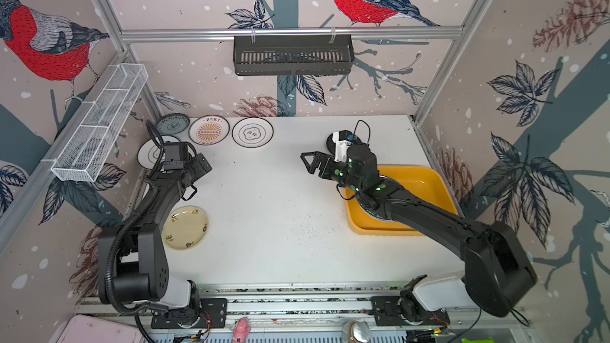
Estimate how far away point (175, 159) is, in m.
0.702
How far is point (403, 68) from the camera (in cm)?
108.1
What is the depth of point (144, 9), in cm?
89.4
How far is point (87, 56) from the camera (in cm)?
81.7
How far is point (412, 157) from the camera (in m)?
1.096
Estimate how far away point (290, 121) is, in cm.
123.2
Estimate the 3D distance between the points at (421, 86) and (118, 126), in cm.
114.7
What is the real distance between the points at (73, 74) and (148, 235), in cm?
59.5
